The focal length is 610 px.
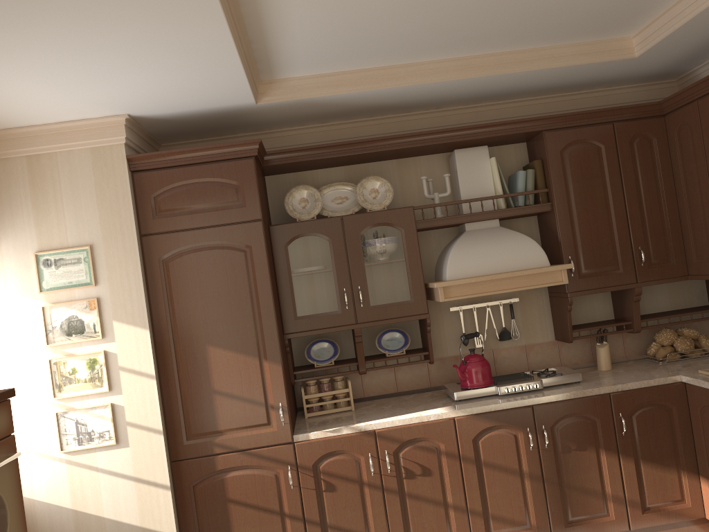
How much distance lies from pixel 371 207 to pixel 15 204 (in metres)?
1.80

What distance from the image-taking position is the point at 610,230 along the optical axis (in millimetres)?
3468

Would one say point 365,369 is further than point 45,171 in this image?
Yes

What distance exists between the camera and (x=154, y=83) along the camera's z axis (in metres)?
2.60

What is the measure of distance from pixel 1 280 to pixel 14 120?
2.49 ft

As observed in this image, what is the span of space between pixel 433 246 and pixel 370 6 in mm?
1643

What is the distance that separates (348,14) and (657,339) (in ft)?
8.35

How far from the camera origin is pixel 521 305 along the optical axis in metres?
3.73

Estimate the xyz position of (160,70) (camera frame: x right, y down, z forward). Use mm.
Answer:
(-777, -785, 2465)

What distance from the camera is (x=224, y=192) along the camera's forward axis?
305 cm

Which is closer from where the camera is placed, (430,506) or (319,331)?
(430,506)

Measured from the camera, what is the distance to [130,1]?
6.18 ft

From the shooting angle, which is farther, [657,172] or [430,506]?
[657,172]

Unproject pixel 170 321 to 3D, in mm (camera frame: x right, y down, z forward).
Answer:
(-905, 271, 3024)

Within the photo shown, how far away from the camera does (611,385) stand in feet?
10.3

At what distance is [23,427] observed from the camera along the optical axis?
293 cm

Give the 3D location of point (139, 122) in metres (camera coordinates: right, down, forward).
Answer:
(-1.09, -0.73, 3.12)

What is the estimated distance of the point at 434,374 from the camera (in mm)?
3675

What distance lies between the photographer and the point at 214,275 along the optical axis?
3037mm

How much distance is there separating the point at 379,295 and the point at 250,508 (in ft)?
4.17

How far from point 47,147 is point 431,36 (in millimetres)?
1894
